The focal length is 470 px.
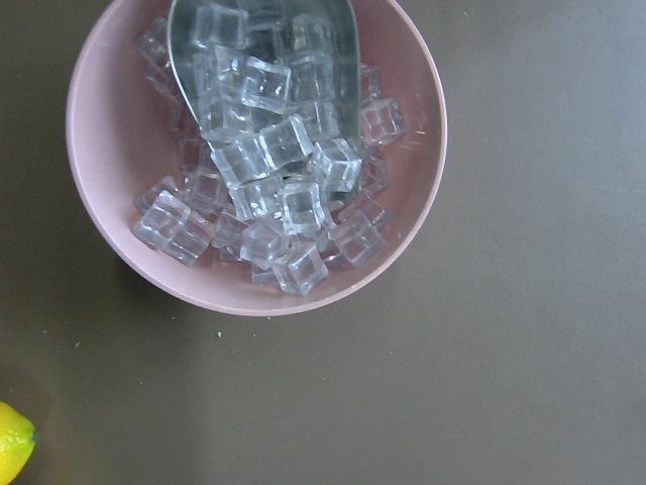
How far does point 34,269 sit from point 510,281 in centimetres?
35.5

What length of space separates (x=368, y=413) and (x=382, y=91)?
23.7cm

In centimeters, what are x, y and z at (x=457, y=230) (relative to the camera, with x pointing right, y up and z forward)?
(10.4, 0.8, 36.5)

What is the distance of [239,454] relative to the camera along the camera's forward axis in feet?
1.143

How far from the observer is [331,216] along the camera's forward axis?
0.288m

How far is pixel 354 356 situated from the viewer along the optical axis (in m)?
0.358

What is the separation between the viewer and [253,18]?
0.255 m

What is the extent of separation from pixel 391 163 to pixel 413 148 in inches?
0.95

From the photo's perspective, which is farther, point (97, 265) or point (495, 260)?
point (495, 260)

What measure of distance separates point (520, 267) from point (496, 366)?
0.266 feet

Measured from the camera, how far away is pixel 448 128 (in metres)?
0.363

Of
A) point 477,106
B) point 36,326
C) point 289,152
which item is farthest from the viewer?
point 477,106

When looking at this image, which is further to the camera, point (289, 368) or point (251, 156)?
point (289, 368)

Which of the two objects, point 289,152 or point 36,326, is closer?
point 289,152

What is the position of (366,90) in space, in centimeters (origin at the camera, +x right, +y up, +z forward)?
(2.8, 9.8, 30.4)

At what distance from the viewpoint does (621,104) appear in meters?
0.380

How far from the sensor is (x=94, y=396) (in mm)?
335

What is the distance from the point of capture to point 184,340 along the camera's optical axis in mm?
342

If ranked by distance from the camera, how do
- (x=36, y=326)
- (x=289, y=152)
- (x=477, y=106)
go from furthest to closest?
(x=477, y=106)
(x=36, y=326)
(x=289, y=152)

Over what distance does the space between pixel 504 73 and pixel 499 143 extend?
5.6 centimetres

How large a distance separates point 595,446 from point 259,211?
33.9cm

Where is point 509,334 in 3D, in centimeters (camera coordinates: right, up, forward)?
(14.7, -7.5, 37.2)

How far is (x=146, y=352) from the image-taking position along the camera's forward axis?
33.9cm
